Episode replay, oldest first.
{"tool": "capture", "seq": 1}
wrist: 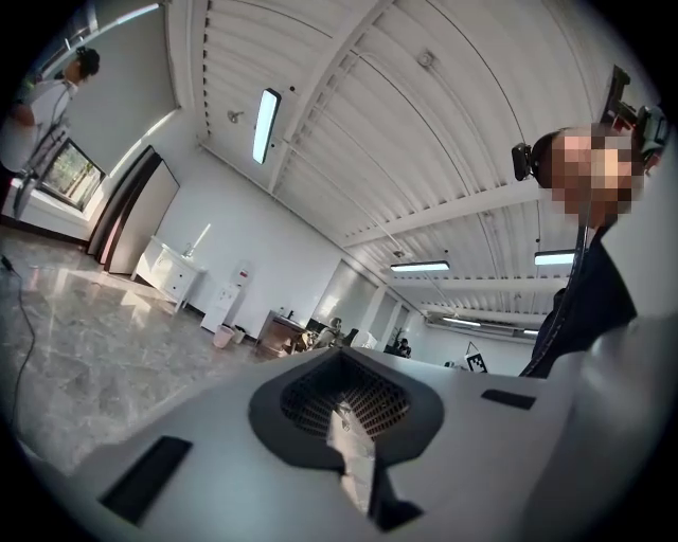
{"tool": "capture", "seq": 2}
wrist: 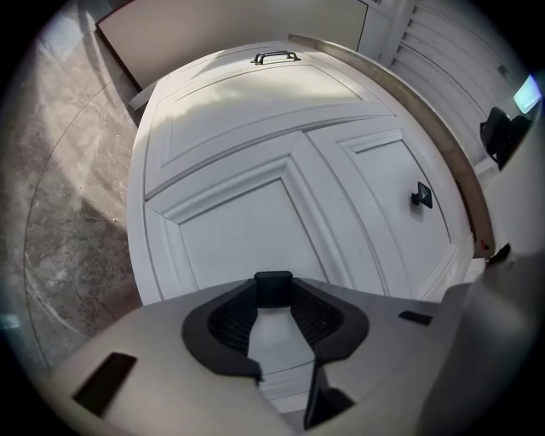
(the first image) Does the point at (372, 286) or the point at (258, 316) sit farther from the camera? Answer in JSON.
{"value": "point at (372, 286)"}
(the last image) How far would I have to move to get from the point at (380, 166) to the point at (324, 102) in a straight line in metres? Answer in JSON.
{"value_m": 0.14}
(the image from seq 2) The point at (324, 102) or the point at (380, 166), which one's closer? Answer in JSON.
{"value": "point at (380, 166)"}
